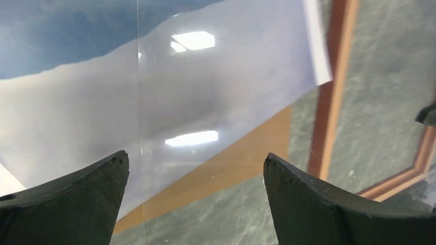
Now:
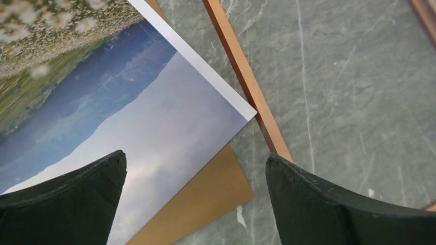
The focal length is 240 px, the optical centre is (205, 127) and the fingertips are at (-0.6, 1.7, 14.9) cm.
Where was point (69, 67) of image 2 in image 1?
out of view
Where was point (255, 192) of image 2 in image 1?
[288, 157]
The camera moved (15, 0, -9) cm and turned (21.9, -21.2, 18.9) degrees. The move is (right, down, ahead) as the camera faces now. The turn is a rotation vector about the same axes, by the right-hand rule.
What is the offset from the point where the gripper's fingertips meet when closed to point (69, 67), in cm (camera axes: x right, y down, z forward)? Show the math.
Match in image 1: out of view, so can't triangulate
Depth by eye: about 28.8 cm
Right of the camera: about -16.5 cm
Down from the camera: about -7.3 cm
From the fingertips = (right, down, depth) - fingertips = (-16.5, -7.3, 28.8) - (-0.6, 1.7, 14.9) = (-15.9, -9.0, 13.9) cm
Would closing now pinch that exact spot? no
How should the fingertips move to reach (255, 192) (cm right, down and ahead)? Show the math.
Match in image 1: (288, 157)
Lens distortion: small
Corrected for the turn = (288, 157) rotated by (-21.9, 21.2, -18.9) degrees = (455, 221)
Shift in x = 455 - 255 = 200 px
Pixels from centre = 455 - 205 = 250 px
Depth = (focal length * move right - pixels from centre * move ahead) / shift = (240 * 15 - 250 * (-9)) / 200 = (3600 - (-2250)) / 200 = 5850 / 200 = 29.2 cm
Right of the camera = (x - centre x) * depth / focal length = (255 - 205) * 29.2 / 240 = 6.1 cm
Down from the camera = (y - centre y) * depth / focal length = (192 - 127) * 29.2 / 240 = 7.9 cm
From the fingertips = (right, down, depth) - fingertips = (6.1, 7.9, 29.2) - (-0.6, 1.7, 14.9) = (6.7, 6.2, 14.3) cm
Would closing now pinch that exact spot? no
